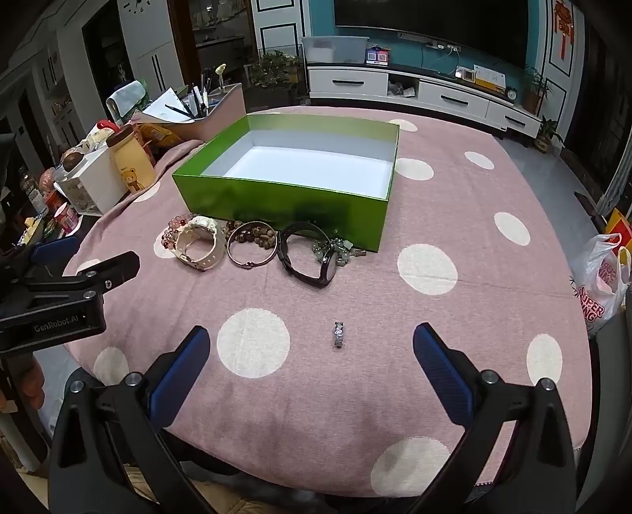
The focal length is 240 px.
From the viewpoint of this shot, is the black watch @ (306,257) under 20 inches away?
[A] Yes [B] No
A
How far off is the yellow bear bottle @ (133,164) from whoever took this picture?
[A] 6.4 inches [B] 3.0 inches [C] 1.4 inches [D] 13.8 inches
D
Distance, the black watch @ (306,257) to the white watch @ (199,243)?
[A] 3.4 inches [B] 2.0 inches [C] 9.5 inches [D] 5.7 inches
D
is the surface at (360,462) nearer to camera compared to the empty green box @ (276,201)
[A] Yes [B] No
A
